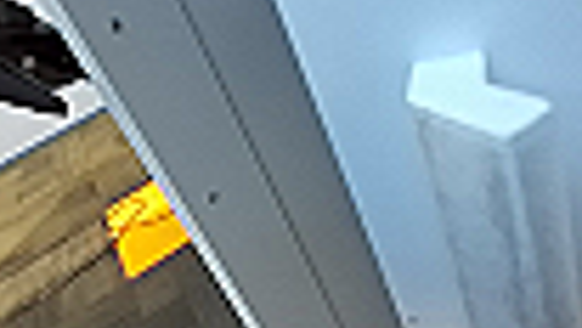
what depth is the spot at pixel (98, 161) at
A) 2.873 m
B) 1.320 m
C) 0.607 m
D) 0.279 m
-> A)
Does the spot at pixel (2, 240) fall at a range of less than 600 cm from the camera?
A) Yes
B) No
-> A)
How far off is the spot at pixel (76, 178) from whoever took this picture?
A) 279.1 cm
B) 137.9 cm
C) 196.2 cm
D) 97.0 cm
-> A)
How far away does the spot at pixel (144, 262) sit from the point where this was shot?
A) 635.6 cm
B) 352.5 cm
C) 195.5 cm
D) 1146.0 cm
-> C)
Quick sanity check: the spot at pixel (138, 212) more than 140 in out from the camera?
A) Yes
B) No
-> B)
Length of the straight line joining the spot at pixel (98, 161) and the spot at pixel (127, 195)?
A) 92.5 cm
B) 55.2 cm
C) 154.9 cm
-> B)
